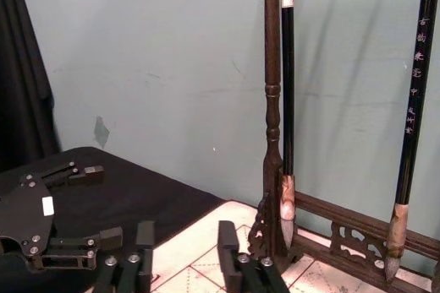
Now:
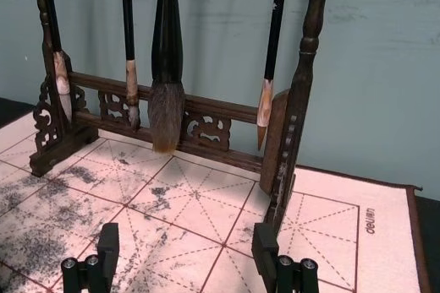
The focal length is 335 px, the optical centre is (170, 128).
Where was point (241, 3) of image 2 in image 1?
out of view
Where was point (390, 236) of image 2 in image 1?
out of view
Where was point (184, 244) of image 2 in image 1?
out of view
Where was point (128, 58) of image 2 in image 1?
[399, 202]
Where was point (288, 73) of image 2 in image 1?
out of view
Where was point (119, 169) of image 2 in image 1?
out of view
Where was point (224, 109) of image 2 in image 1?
out of view
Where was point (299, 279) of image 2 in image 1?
on the gripper
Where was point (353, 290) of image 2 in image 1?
out of view
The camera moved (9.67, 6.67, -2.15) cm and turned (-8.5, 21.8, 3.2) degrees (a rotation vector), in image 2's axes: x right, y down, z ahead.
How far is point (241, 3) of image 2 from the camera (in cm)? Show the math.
Same point in image 1: out of view, so can't triangulate
Depth by eye ≈ 33.8 cm
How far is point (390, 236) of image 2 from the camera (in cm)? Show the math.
Same point in image 1: out of view, so can't triangulate
Depth by eye ≈ 27.5 cm
